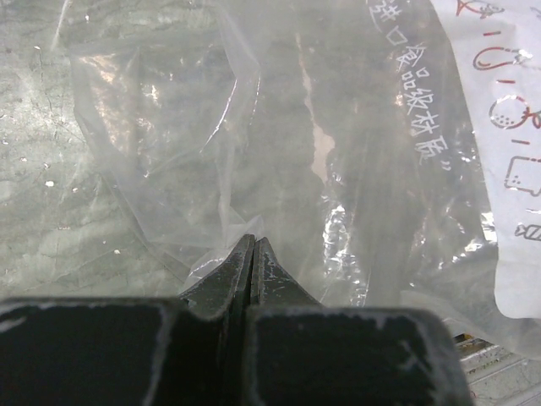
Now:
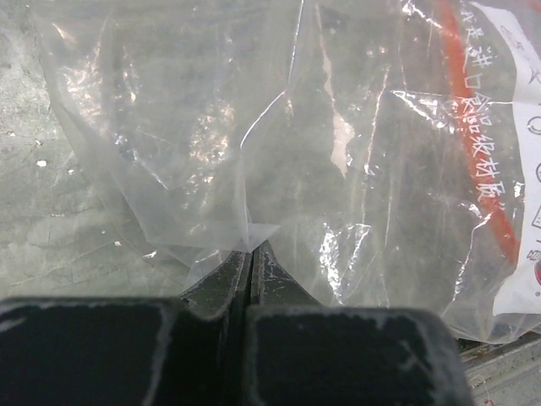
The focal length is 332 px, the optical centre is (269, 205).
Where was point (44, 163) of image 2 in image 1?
[52, 183]
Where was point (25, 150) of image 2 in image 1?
[35, 173]
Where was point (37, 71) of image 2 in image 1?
[44, 103]
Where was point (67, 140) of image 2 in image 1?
[71, 162]
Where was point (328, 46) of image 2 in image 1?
[307, 64]
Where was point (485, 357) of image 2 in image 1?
[468, 350]
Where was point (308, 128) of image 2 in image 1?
[289, 141]
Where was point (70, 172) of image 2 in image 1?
[74, 190]
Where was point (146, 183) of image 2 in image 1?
[141, 198]
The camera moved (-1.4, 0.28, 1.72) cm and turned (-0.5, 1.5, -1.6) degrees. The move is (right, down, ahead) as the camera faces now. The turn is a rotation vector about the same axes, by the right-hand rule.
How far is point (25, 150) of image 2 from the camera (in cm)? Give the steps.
Match in image 1: (35, 173)
Lens distortion: small
With the camera's turn undone = (35, 173) rotated by (0.5, -1.5, 1.6) degrees = (23, 163)
Parallax in y = 163 - 150 = 13 px
Pixels from centre = 163 - 205 = -42 px
Depth = (focal length * move down - pixels from centre * move ahead) / parallax = (332 * 0.28 - (-42) * 1.72) / 13 = (92.96 - (-72.24)) / 13 = 165.2 / 13 = 12.7 cm
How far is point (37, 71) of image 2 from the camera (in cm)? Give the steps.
Match in image 1: (44, 103)
Lens distortion: small
With the camera's turn undone = (44, 103) rotated by (0.5, -1.5, 1.6) degrees = (33, 91)
Parallax in y = 91 - 71 = 20 px
Pixels from centre = 91 - 205 = -114 px
Depth = (focal length * move down - pixels from centre * move ahead) / parallax = (332 * 0.28 - (-114) * 1.72) / 20 = (92.96 - (-196.08)) / 20 = 289.04 / 20 = 14.5 cm
